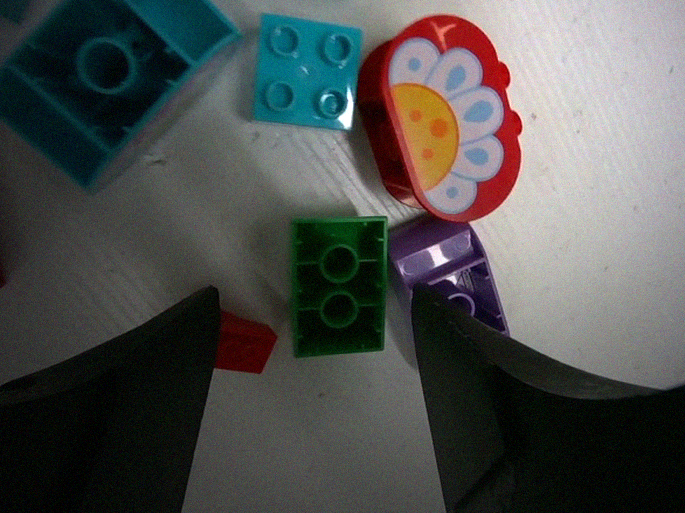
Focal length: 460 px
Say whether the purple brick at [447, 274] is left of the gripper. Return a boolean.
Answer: False
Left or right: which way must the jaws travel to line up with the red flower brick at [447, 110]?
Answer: Right.
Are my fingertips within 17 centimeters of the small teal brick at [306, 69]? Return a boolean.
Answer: True
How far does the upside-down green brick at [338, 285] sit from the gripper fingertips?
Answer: Roughly 1.1 centimeters.
